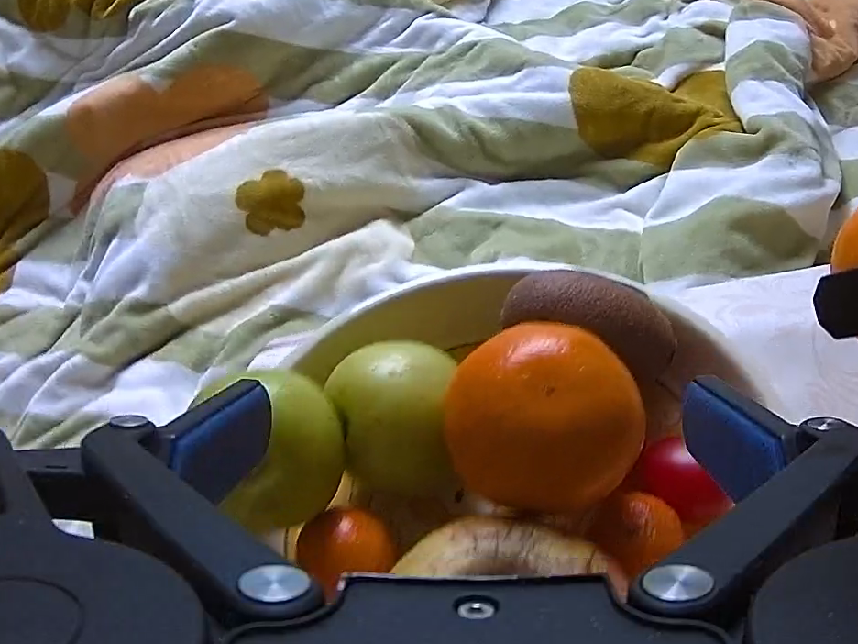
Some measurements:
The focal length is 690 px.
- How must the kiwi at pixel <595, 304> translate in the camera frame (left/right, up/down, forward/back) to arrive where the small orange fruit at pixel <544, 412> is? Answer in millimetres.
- left 22 millimetres, down 23 millimetres and back 51 millimetres
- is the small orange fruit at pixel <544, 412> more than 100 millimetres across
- no
